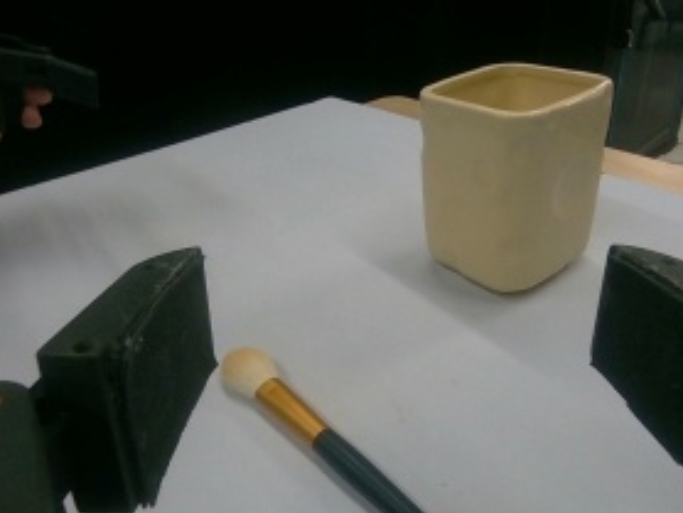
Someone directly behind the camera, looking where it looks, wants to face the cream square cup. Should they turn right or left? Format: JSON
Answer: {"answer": "right"}
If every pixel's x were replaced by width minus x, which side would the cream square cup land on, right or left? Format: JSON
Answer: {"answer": "left"}
